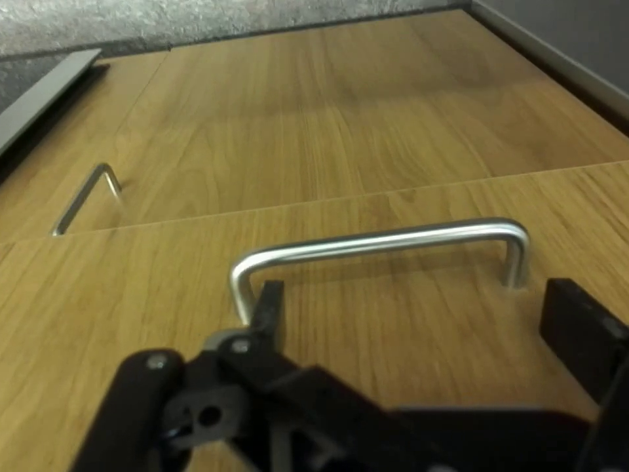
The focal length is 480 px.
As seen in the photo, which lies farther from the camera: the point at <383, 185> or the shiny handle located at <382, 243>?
point at <383, 185>
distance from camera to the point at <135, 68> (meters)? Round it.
0.70
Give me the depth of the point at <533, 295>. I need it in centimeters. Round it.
19
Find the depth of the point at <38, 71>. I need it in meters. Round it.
0.68
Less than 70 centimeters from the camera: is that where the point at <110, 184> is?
yes
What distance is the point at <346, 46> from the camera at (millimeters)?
663
